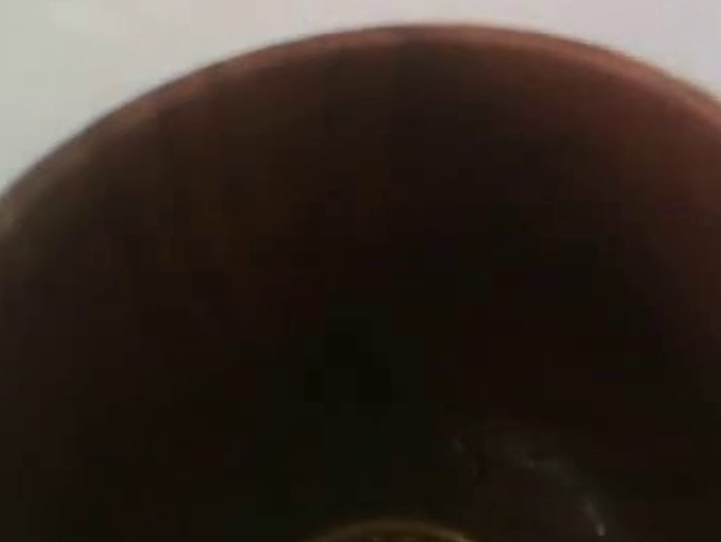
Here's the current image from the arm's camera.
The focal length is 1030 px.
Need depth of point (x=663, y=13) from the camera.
316 millimetres.

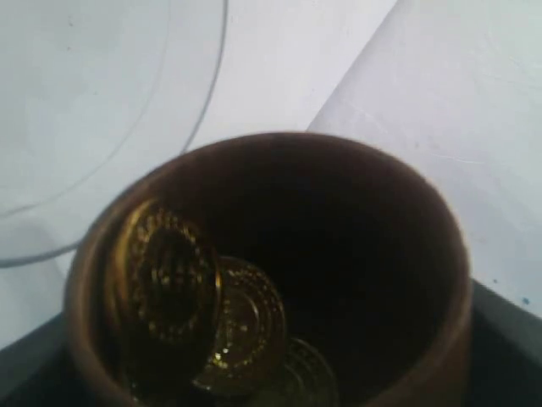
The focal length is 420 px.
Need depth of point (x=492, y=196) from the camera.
713 millimetres.

